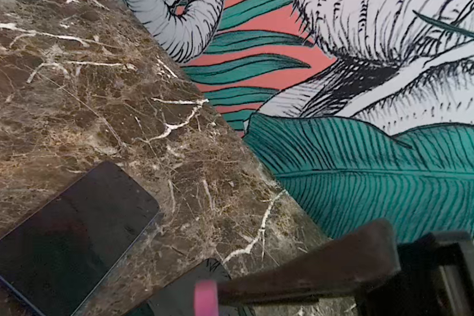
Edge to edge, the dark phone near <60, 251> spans seven centimetres.
